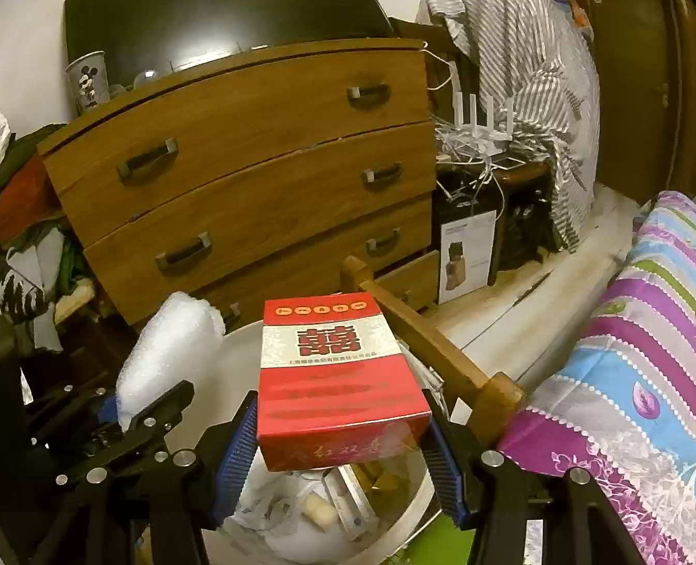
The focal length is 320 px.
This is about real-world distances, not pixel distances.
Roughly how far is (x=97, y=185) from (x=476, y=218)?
3.043 ft

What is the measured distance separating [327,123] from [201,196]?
269 mm

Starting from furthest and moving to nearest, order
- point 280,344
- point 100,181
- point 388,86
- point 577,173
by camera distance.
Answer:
point 577,173, point 388,86, point 100,181, point 280,344

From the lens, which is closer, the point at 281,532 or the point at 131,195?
the point at 281,532

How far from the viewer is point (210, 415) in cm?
28.9

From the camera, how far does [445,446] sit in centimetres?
7.6

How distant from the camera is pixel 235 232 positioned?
1.817 feet

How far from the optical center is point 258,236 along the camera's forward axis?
58.4 cm

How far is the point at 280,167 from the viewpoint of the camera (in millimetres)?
544

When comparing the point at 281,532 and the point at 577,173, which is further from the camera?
the point at 577,173

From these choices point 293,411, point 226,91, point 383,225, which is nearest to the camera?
point 293,411

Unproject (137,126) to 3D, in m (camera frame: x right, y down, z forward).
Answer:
(-0.320, -0.254, 0.369)

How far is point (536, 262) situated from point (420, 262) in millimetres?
652

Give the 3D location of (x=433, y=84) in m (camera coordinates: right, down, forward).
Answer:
(0.322, -0.751, 0.988)

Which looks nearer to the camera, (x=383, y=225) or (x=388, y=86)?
(x=388, y=86)

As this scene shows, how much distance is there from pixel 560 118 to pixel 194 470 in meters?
1.361

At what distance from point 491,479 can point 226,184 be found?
55.1 cm

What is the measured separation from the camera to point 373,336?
122 millimetres

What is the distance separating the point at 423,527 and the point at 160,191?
559mm

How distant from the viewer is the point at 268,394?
95 millimetres

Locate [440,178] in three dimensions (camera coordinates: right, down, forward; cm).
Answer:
(26.3, -30.0, 84.4)

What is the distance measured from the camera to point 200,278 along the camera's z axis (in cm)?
55.2

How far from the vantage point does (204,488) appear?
0.058 metres
